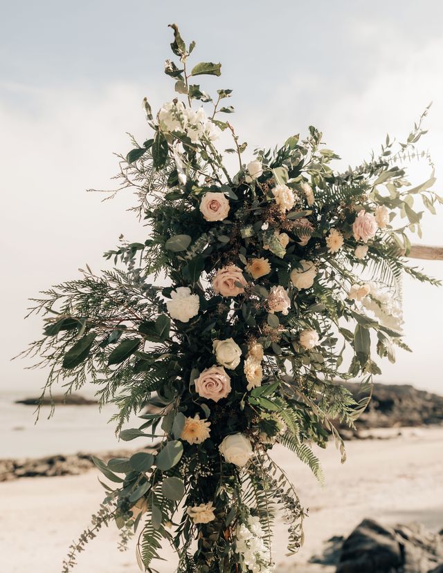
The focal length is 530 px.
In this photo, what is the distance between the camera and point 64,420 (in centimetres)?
709

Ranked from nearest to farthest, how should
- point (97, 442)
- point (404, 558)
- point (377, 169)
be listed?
point (377, 169)
point (404, 558)
point (97, 442)

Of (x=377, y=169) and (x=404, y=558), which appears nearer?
(x=377, y=169)

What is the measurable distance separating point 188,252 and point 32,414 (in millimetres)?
590

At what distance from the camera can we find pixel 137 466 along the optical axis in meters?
1.22

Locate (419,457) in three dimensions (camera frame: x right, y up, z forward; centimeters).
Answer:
(229, -197, 616)

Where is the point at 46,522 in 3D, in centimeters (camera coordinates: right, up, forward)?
(-145, -196, 443)

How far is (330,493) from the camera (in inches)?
198

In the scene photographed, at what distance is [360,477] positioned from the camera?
17.9 ft

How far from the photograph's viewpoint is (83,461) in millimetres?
5582

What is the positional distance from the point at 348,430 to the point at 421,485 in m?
1.48

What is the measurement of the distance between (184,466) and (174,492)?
6.1 inches

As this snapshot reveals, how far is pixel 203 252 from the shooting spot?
141 centimetres

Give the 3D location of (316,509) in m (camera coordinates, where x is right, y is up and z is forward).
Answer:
(0.82, -1.92, 4.59)

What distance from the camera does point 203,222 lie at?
145cm

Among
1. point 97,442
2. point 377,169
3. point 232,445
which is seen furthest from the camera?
point 97,442

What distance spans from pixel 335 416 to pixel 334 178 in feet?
2.22

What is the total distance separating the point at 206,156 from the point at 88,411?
6.53 meters

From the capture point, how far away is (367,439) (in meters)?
6.63

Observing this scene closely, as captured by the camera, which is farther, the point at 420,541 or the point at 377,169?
the point at 420,541

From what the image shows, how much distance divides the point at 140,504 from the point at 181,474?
0.14 meters

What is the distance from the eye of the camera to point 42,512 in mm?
4598

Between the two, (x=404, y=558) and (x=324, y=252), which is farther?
(x=404, y=558)
